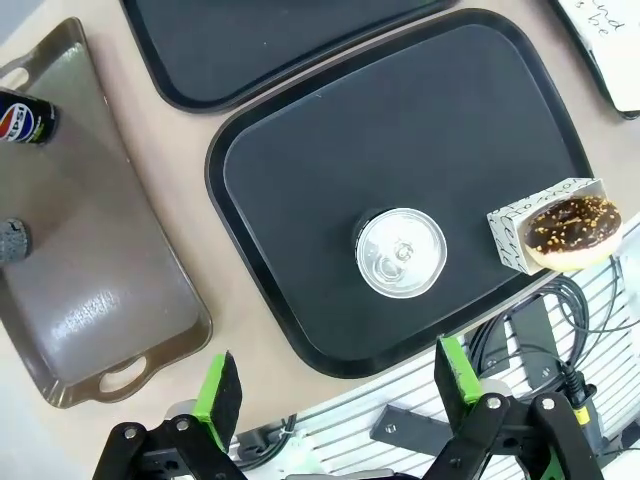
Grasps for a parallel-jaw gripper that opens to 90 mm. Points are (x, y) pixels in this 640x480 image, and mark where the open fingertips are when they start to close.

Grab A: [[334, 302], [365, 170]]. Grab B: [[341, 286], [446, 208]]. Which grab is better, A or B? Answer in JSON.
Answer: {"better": "B", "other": "slips"}

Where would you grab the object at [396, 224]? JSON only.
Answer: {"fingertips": [[358, 291], [428, 201]]}

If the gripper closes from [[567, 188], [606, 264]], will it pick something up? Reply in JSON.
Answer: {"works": true}

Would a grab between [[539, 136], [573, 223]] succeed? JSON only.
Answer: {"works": false, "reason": "finger_hits_object"}

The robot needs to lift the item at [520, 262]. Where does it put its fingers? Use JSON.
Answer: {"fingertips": [[583, 176], [608, 264]]}

